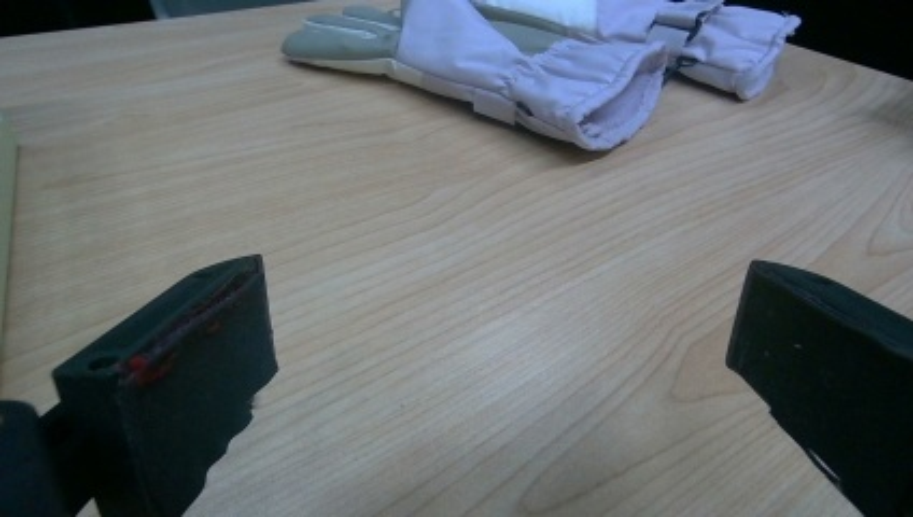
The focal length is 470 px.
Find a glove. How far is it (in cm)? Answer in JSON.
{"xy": [565, 87], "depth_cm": 23.9}
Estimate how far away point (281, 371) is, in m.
0.14
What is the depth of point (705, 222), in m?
0.21
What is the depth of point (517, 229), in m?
0.20
